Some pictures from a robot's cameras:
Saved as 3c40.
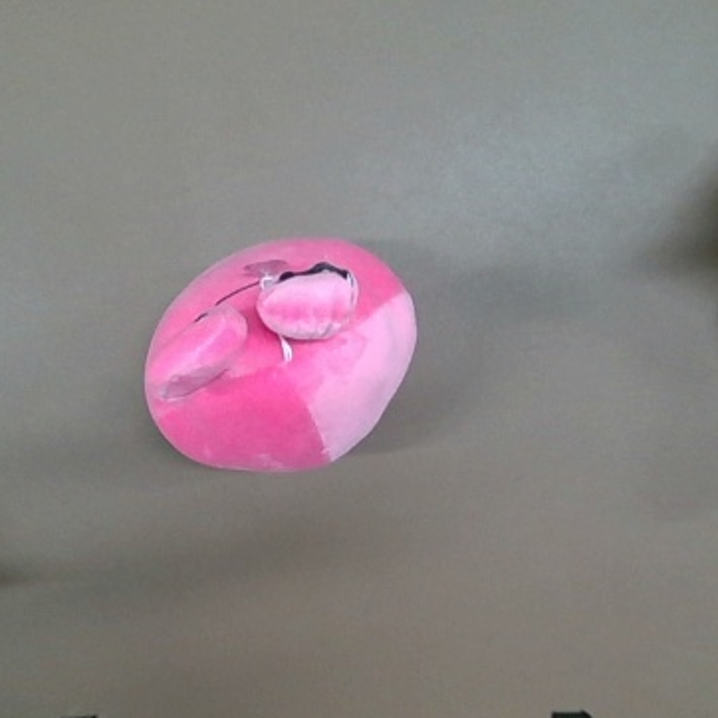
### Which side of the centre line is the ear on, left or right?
Left.

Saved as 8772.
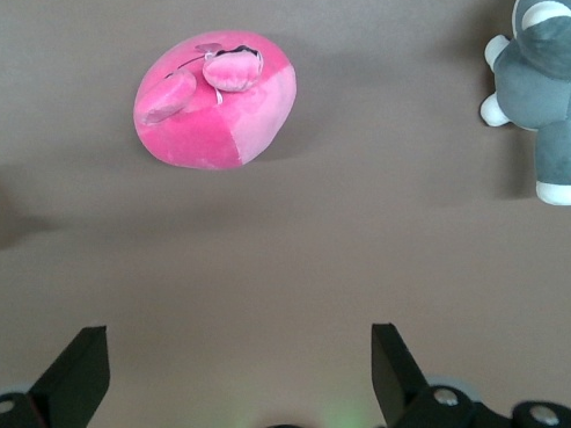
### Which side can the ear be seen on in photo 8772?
Left.

